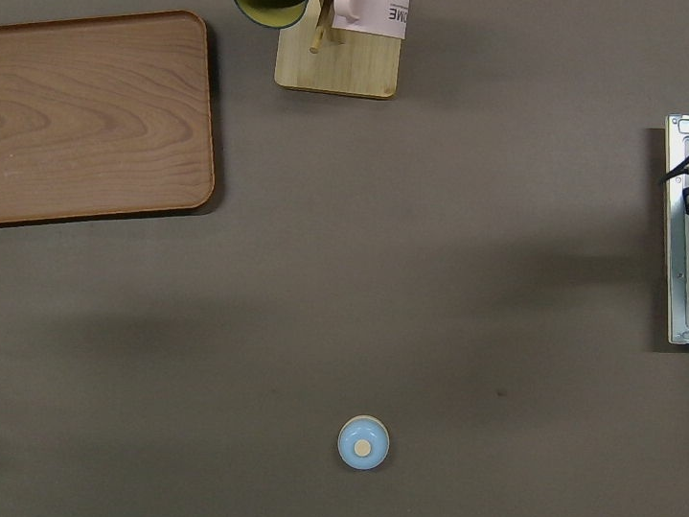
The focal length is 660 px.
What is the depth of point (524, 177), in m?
0.86
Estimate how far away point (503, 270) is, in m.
0.85
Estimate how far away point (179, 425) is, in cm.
83.3
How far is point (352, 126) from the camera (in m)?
0.87
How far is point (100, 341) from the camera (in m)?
0.84
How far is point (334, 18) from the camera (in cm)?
70.9
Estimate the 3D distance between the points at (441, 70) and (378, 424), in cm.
46.7
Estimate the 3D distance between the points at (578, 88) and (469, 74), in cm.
14.7
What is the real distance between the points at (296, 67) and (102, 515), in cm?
61.7
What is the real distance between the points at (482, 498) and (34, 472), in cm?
55.9
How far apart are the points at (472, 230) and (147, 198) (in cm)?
42.4
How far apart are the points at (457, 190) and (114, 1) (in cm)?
52.4
